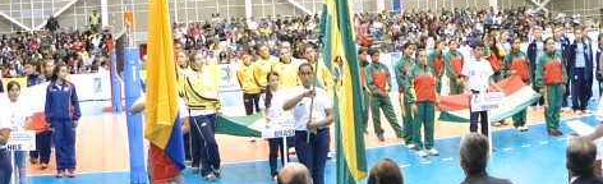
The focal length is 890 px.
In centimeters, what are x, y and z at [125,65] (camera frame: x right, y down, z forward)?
(-336, -50, 1683)

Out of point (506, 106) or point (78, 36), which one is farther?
point (78, 36)

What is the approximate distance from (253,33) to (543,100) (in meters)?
15.8

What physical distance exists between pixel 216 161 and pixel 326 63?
4.88 metres

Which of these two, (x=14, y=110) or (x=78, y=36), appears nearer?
(x=14, y=110)

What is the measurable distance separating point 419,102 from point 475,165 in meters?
8.36

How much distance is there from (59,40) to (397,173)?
29354 mm

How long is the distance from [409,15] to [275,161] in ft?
87.2

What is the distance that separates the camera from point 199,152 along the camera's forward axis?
42.4 feet

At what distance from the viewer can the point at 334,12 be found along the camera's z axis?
25.2ft

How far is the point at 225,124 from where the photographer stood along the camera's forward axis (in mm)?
13286

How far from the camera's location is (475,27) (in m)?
36.6

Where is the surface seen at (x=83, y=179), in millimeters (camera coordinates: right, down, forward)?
(-3105, 1257, 12482)

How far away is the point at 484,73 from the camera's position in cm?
1470

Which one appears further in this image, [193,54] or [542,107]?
[542,107]

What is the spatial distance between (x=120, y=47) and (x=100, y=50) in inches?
269

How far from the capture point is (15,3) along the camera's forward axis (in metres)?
35.5

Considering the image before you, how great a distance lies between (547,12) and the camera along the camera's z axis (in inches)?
1697

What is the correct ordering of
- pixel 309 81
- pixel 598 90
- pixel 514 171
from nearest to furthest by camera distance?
pixel 309 81 < pixel 514 171 < pixel 598 90

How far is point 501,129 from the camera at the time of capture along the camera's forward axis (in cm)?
1665

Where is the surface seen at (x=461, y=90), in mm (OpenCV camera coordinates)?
(2954, -39, 17271)

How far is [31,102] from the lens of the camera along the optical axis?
13.6m

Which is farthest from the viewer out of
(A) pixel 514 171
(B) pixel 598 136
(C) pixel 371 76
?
(C) pixel 371 76
